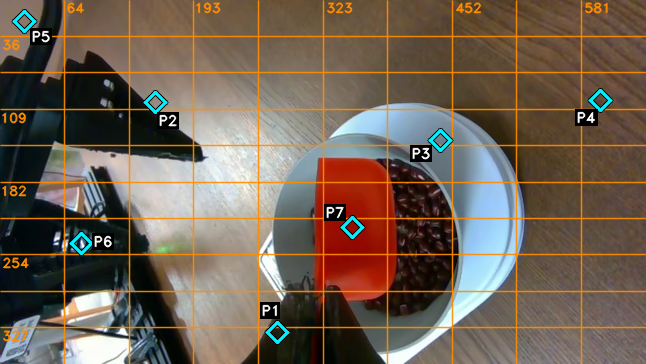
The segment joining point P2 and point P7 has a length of 47.1 centimeters.
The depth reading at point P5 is 70.3 centimeters.
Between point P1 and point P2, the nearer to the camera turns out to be point P1.
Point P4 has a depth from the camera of 18.3 centimeters.
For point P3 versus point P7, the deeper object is point P3.
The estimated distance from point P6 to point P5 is 77.0 centimeters.
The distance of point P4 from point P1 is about 21.8 centimeters.
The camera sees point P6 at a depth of 23.0 centimeters.
